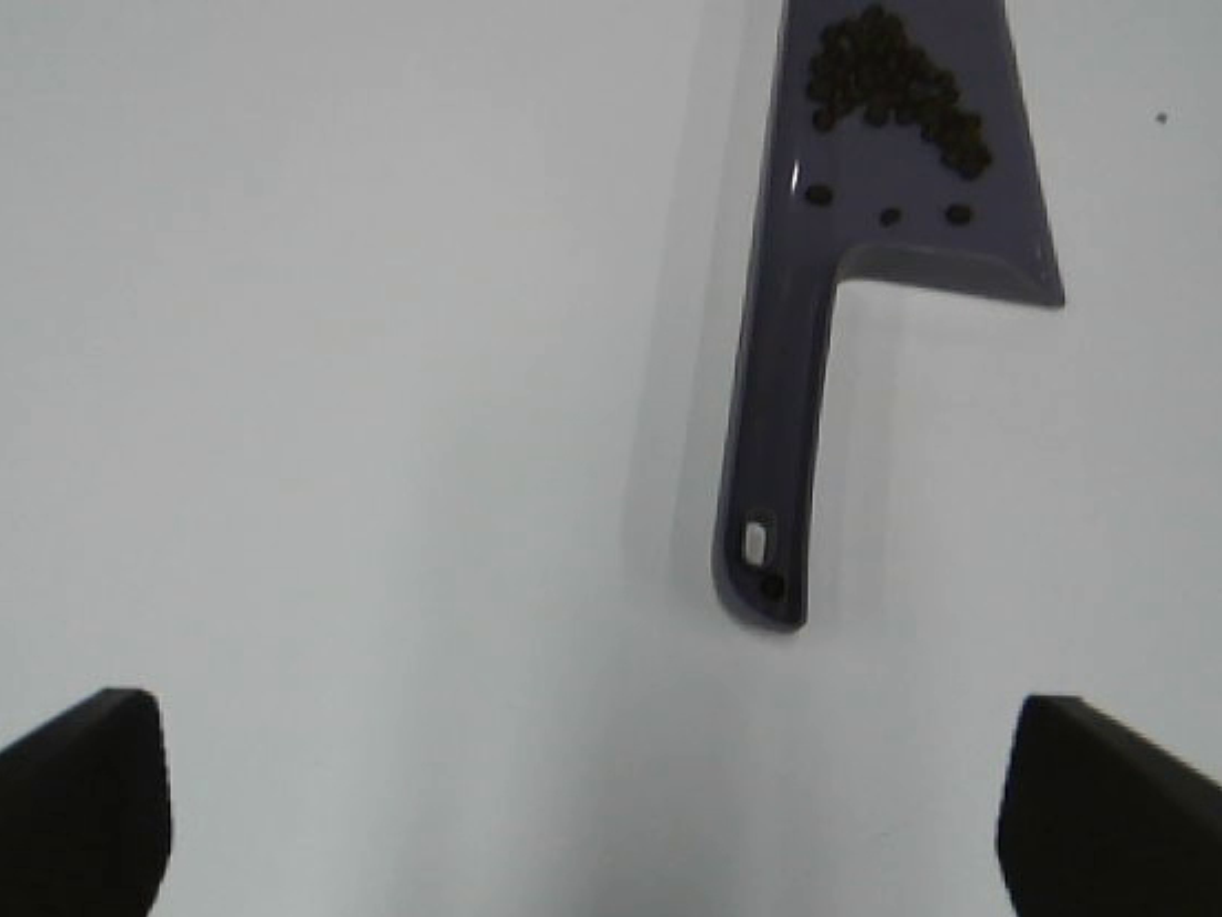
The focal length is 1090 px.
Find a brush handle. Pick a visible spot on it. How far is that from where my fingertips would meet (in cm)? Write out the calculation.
Where the fingertips would meet: at (593, 771), depth ≈ 12.1 cm
Brush handle: at (771, 444), depth ≈ 36.9 cm
Ahead = object depth − fingertip depth = 36.9 − 12.1 = 24.8 cm
Right of the fingertips ≈ 6.0 cm
Down from the fingertips ≈ -4.5 cm
Distance = √(ahead² + right² + down²) = √(24.8² + 6.0² + (-4.5)²) = 25.9 cm
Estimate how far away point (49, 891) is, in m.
0.095
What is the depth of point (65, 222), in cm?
39.6
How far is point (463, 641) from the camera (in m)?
0.346
